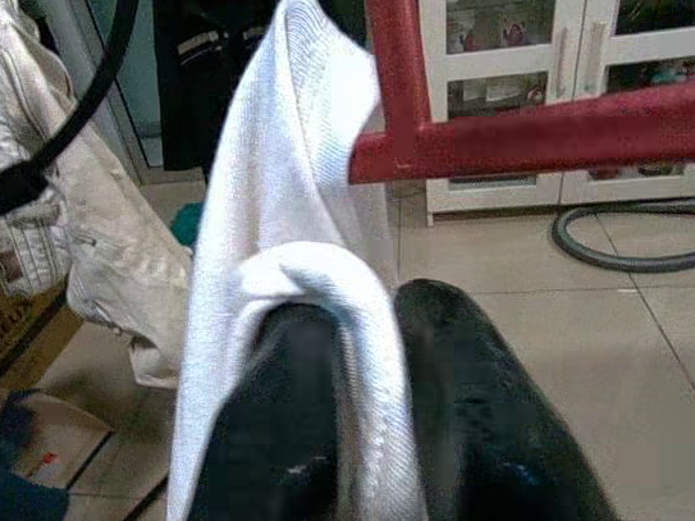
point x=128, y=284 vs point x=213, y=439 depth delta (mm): 585
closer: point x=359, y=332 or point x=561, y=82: point x=359, y=332
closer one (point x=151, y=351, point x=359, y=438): point x=359, y=438
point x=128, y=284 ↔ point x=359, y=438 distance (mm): 637
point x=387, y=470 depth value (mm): 73
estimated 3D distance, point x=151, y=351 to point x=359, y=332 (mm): 660
